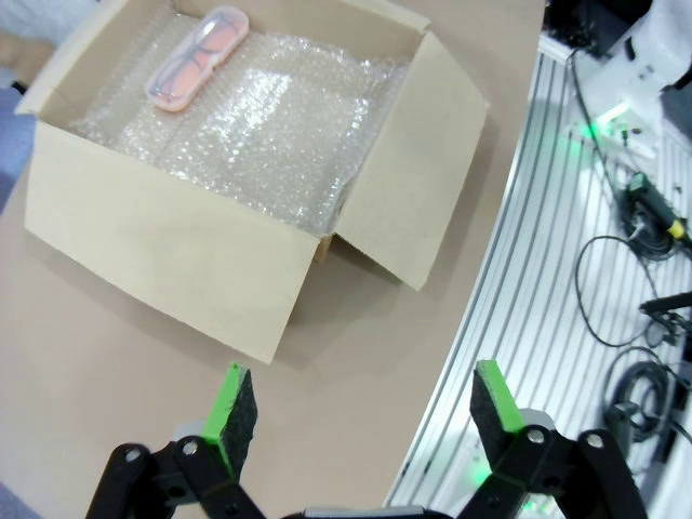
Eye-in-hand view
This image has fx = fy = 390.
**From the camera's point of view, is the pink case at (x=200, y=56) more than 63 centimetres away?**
No.

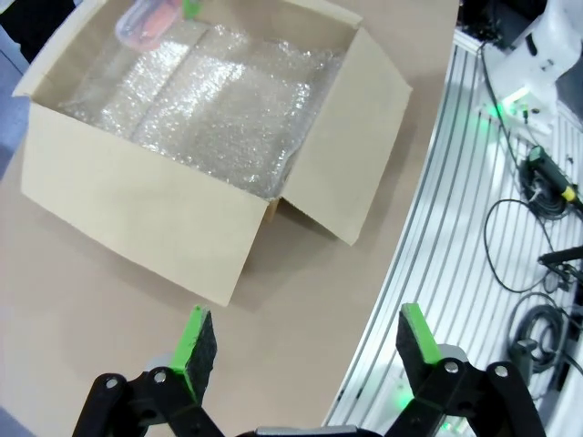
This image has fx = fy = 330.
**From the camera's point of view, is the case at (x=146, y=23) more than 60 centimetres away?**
No.

